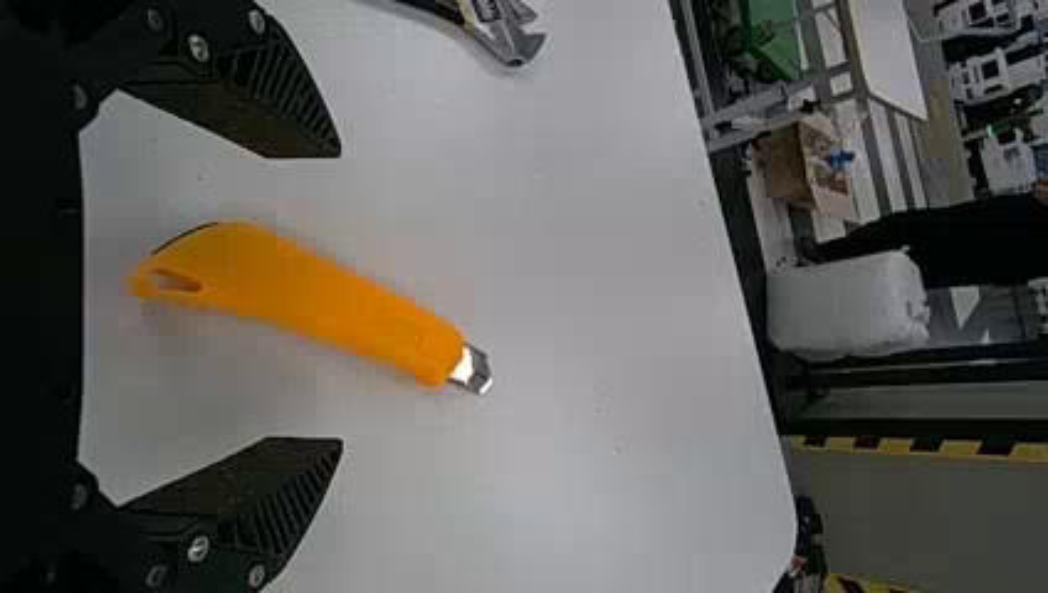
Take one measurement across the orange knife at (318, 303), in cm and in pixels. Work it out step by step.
Physical size ≈ 3.2 cm
Opposite edges: (308, 337), (332, 257)
Size in the image = √((332 − 308)² + (337 − 257)²) = 84 px
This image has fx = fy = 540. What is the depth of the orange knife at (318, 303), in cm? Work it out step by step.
Depth = focal length × physical size ÷ size in the image = 540 × 3.2 ÷ 84 = 20.6 cm
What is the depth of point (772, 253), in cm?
243.7
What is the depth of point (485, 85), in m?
0.304
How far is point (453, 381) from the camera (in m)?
0.252
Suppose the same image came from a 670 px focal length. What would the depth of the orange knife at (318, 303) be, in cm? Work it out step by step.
Depth = focal length × physical size ÷ size in the image = 670 × 3.2 ÷ 84 = 25.5 cm
